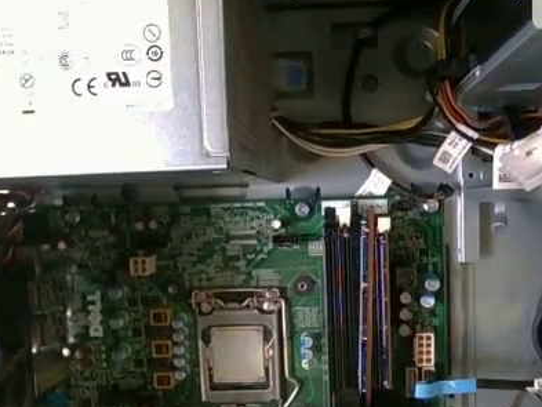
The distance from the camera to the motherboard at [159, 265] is 13 inches.
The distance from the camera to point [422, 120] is 12 inches.
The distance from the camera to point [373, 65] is 12 inches.
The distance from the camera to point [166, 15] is 7 inches.
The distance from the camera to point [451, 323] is 12 inches.
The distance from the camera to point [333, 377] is 12 inches.
